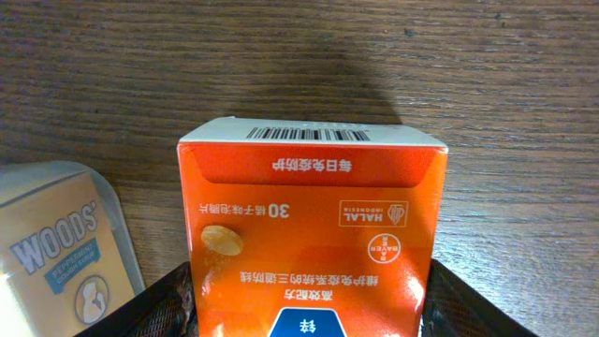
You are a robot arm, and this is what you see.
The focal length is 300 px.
[INFO] the orange box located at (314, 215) depth: 7.8 cm
[INFO] Image vertical correction to aim the gripper at the orange box: up
[INFO] lateral move to align with the orange box: right 0.5 cm
